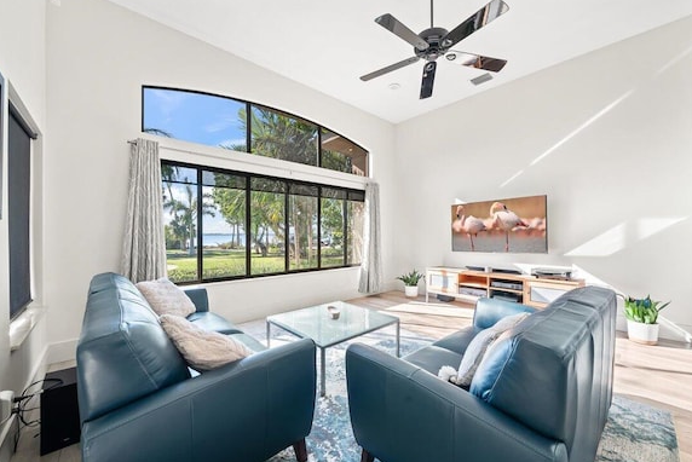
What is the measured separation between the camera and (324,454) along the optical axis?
61.5 inches

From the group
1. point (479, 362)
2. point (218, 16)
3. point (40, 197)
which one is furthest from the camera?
point (218, 16)

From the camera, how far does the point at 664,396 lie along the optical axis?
6.59 ft

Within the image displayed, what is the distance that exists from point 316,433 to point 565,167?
430 centimetres

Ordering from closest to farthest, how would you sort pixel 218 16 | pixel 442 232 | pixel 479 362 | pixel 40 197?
pixel 479 362
pixel 40 197
pixel 218 16
pixel 442 232

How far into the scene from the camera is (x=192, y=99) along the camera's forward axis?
12.3ft

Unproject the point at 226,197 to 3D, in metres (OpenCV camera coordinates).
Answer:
(-1.54, -0.42, 3.95)

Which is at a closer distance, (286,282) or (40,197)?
(40,197)

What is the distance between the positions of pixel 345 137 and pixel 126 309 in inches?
178

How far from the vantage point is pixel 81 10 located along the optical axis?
119 inches

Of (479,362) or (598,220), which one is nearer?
(479,362)

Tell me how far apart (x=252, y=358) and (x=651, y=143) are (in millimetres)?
4612

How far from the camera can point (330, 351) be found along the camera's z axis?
2917mm

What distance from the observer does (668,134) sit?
312 centimetres

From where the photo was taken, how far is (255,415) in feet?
4.16

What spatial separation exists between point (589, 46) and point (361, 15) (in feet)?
9.40

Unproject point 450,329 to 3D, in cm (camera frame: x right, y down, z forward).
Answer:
(129, 121, 350)

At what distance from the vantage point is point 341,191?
209 inches

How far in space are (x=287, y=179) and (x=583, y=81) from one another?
4.18 metres

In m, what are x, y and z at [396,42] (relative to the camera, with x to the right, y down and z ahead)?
(0.60, -2.19, 3.52)

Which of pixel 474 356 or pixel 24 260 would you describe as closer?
pixel 474 356

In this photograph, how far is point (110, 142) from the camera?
123 inches

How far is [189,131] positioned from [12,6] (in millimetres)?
1769
